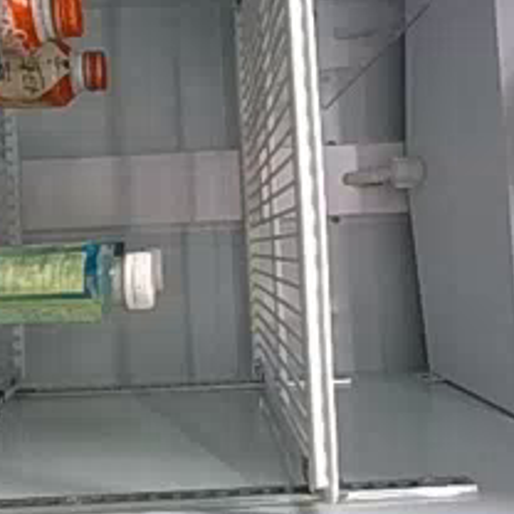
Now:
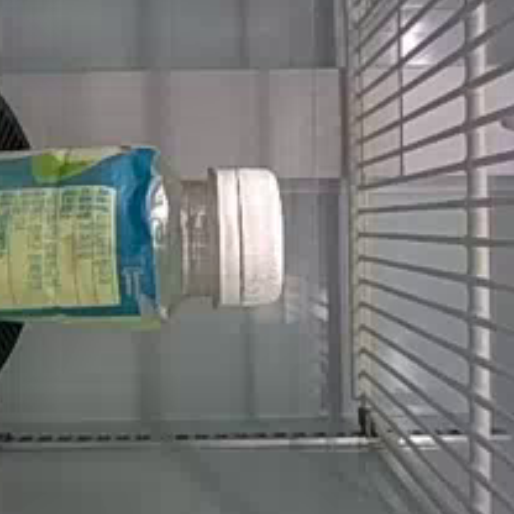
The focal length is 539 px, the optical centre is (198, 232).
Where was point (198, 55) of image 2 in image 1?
[150, 143]
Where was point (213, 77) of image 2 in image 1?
[158, 158]
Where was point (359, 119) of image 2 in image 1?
[248, 184]
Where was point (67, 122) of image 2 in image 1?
[67, 189]
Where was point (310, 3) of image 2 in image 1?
[220, 108]
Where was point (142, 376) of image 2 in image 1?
[118, 352]
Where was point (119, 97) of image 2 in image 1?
[99, 173]
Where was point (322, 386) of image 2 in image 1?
[237, 355]
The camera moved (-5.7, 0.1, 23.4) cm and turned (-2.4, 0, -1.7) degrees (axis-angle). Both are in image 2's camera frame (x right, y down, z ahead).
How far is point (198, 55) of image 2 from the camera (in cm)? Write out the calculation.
In image 1: (150, 143)
Lens distortion: small
Corrected for the turn = (150, 143) rotated by (2.4, 0, 1.7) degrees = (153, 118)
Shift in y = 118 - 55 = 63 px
Pixels from centre = 118 - 232 = -114 px
Depth = (focal length * move down - pixels from centre * move ahead) / shift = (539 * 0.1 - (-114) * 23.4) / 63 = (53.9 - (-2667.6)) / 63 = 2721.5 / 63 = 43.2 cm
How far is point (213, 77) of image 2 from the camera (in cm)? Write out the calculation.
In image 1: (158, 158)
Lens distortion: small
Corrected for the turn = (158, 158) rotated by (2.4, 0, 1.7) degrees = (160, 134)
Shift in y = 134 - 77 = 57 px
Pixels from centre = 134 - 232 = -98 px
Depth = (focal length * move down - pixels from centre * move ahead) / shift = (539 * 0.1 - (-98) * 23.4) / 57 = (53.9 - (-2293.2)) / 57 = 2347.1 / 57 = 41.2 cm
